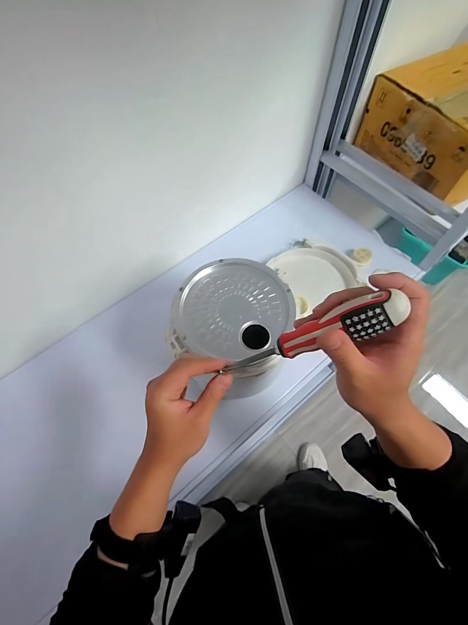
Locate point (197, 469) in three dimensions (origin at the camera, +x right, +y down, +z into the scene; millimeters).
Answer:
(-66, 283, 575)

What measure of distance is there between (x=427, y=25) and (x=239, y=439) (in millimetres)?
1039

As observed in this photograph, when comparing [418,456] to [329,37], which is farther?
[329,37]

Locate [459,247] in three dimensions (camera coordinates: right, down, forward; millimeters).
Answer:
(1171, -336, 1653)

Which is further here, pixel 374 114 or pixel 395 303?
pixel 374 114

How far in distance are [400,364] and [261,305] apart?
26.7 centimetres

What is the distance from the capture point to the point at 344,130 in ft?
2.650

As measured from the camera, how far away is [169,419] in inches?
12.99

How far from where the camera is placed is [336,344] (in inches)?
9.92

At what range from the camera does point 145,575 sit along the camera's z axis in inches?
13.09

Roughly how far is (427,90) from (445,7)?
0.537 feet

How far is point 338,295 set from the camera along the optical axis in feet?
0.945

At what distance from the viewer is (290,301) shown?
502mm

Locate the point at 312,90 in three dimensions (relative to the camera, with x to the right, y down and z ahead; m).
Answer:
(0.171, -0.484, 0.695)

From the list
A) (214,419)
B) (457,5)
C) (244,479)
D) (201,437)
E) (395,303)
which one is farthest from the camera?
(244,479)

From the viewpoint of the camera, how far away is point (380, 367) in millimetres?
265

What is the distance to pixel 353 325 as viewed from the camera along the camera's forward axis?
0.849 feet

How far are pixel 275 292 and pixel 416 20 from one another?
0.766 m

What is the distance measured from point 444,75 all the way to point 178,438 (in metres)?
1.100

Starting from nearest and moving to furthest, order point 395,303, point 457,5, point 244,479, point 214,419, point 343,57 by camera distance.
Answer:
point 395,303 → point 214,419 → point 343,57 → point 457,5 → point 244,479

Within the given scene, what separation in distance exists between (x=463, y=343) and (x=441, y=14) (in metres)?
1.673

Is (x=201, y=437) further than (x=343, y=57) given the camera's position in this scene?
No

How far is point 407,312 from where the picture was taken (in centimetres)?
25.4
